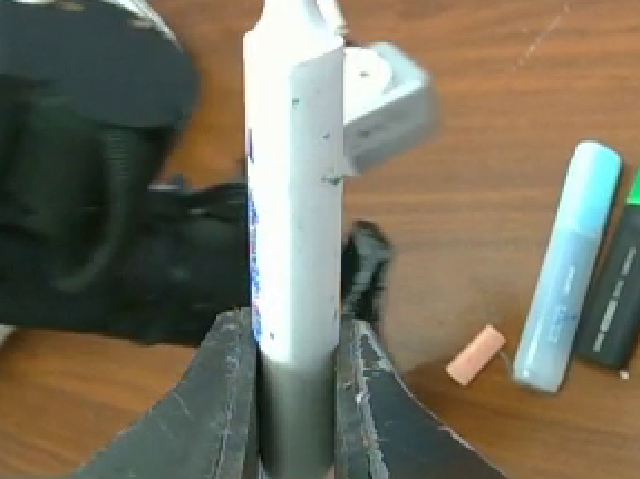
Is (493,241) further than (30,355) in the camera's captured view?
No

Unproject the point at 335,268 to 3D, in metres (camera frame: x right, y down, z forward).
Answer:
(0.002, 0.004, 0.120)

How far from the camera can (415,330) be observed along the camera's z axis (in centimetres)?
45.1

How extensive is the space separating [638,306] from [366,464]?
0.319m

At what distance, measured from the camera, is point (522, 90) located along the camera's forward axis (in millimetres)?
471

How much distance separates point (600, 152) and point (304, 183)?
329 mm

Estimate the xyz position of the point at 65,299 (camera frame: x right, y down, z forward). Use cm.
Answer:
(-8.6, 2.0, 29.6)

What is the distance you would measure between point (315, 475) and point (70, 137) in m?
0.145

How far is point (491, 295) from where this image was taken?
43.4cm

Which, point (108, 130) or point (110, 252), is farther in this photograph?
point (110, 252)

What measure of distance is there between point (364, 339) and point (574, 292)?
28.5 centimetres

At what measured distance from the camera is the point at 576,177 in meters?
0.411

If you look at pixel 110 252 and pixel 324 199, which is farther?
pixel 110 252

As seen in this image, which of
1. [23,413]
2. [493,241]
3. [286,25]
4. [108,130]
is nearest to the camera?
[286,25]

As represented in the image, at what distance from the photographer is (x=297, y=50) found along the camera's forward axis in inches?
4.01

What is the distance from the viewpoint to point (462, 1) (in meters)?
0.522

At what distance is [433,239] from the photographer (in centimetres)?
46.7

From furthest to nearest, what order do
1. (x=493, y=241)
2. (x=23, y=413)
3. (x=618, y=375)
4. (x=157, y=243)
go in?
(x=23, y=413) → (x=493, y=241) → (x=618, y=375) → (x=157, y=243)

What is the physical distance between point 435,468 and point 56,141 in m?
0.191

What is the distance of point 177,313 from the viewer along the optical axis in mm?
318

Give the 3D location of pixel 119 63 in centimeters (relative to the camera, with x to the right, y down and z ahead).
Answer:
(-5.8, -5.1, 25.0)

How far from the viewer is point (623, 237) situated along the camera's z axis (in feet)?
1.281
